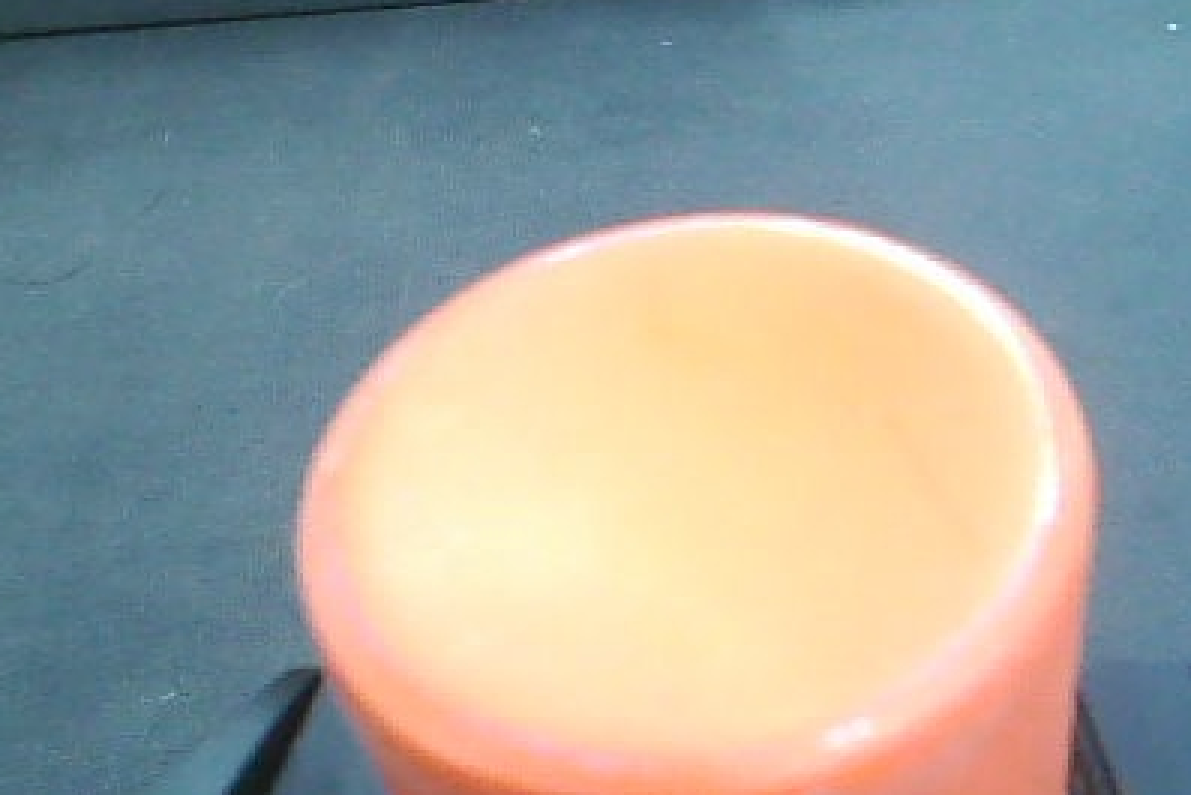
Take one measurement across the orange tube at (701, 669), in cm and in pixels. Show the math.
Actual span ≈ 4.3 cm
Edges: (325, 669), (1078, 669)
Apparent span = 1078 - 325 = 753 px
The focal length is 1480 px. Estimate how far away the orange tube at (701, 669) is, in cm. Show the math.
Distance = focal length · actual span / apparent span = 1480 · 4.3 / 753 = 8.5 cm
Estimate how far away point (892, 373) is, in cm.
9.5
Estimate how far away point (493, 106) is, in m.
0.817
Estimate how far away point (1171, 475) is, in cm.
59.0
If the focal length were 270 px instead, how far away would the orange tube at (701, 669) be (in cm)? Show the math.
Distance = focal length · actual span / apparent span = 270 · 4.3 / 753 = 1.5 cm
